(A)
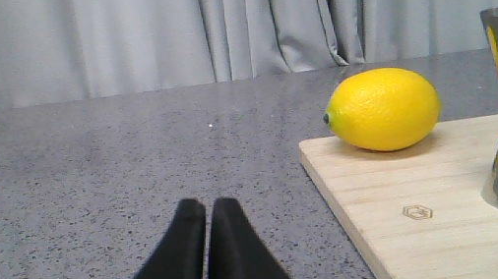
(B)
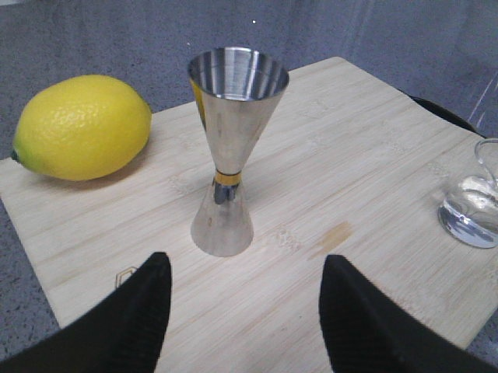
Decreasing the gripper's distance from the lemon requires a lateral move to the left.
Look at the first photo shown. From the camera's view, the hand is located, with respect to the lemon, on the left.
